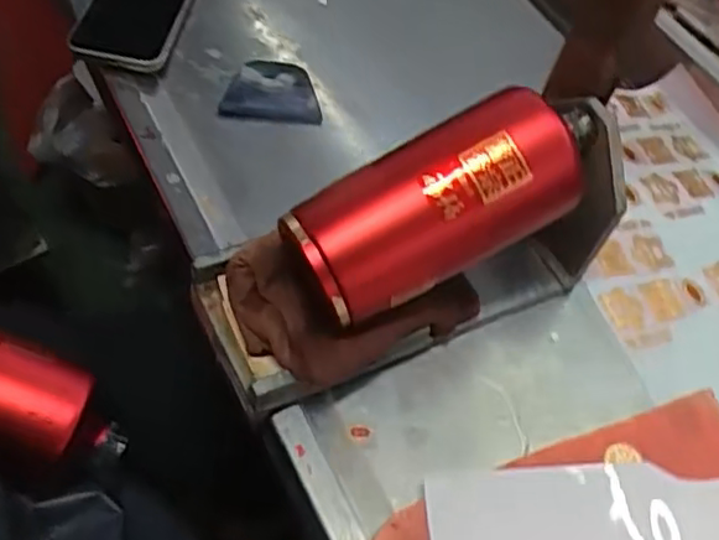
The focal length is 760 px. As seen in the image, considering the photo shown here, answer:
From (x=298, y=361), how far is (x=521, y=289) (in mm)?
170

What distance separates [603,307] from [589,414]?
0.299ft

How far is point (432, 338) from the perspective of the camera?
48.0 cm

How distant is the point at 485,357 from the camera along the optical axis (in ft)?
1.644

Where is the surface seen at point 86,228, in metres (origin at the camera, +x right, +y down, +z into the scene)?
(-0.464, -0.070, 1.289)

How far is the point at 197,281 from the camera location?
1.572 feet

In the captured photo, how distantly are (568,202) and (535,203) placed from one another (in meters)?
0.025

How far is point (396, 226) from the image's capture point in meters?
0.426

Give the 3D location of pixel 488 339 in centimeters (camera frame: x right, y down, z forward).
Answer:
(8.6, 4.7, 51.0)

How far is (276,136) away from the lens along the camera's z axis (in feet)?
1.919

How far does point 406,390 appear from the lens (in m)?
0.476

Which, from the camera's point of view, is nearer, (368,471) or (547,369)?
(368,471)

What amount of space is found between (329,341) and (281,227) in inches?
2.77

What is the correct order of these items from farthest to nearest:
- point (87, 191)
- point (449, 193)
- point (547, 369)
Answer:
point (87, 191), point (547, 369), point (449, 193)

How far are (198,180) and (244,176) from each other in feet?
0.113

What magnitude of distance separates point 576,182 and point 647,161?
0.721ft

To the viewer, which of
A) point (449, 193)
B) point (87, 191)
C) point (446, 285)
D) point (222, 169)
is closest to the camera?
point (449, 193)

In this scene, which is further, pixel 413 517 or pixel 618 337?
pixel 618 337

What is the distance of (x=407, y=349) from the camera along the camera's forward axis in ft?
1.547

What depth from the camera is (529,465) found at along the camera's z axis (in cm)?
44.3

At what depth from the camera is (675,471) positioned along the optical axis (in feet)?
1.509

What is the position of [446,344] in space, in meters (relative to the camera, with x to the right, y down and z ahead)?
(0.056, 0.049, 0.495)

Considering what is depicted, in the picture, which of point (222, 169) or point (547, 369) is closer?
point (547, 369)
